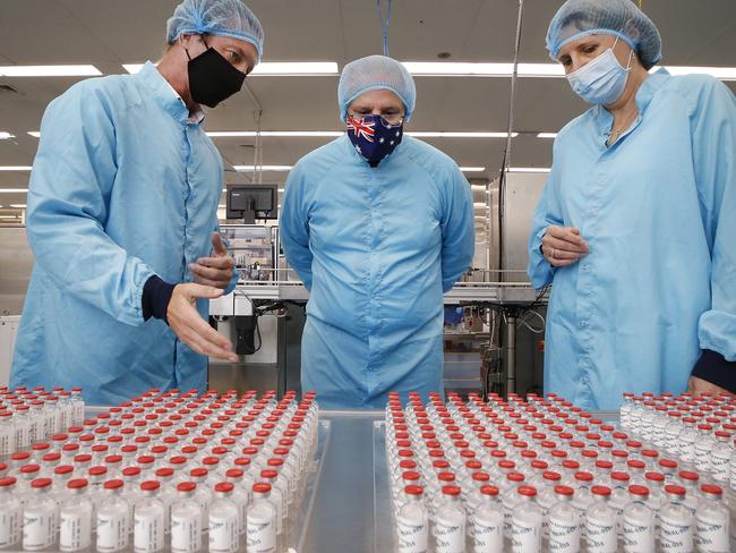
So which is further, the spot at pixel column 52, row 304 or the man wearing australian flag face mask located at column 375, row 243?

The man wearing australian flag face mask located at column 375, row 243.

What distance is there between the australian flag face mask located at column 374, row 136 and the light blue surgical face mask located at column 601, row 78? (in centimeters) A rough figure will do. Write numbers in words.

Fifty-six centimetres.

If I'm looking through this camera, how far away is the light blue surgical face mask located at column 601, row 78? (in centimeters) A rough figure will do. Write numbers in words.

One hundred sixty-five centimetres.

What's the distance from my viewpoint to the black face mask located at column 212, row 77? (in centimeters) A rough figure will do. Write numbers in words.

One hundred sixty-six centimetres.

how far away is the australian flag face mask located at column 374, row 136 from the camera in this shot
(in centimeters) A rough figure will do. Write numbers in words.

One hundred seventy-four centimetres.

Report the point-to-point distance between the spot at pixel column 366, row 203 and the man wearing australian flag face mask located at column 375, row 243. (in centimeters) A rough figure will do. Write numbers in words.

Eleven centimetres.

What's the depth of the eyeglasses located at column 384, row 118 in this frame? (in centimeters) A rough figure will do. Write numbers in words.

One hundred seventy-six centimetres.

